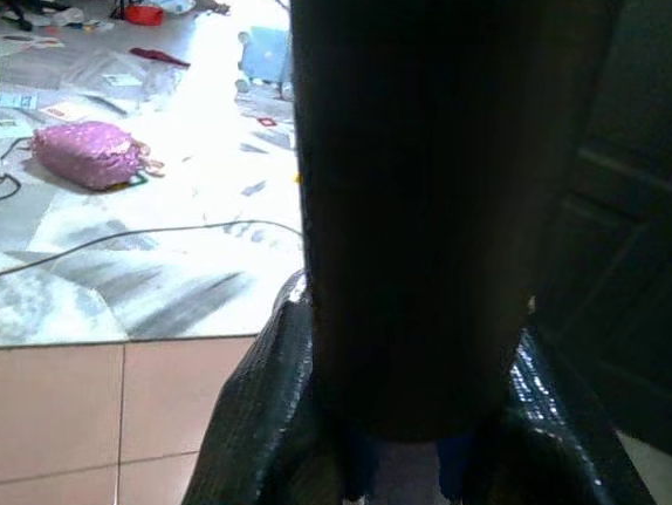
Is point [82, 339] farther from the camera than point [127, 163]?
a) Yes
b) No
b)

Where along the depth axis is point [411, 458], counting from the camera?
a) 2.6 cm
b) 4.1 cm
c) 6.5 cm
c)

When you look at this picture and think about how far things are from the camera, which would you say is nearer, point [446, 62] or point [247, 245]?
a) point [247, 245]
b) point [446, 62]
b)

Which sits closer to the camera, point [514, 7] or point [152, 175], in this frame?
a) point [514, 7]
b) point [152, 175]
a)

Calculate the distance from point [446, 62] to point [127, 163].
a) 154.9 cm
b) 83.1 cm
a)

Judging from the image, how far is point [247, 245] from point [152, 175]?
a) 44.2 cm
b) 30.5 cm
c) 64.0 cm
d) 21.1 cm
a)

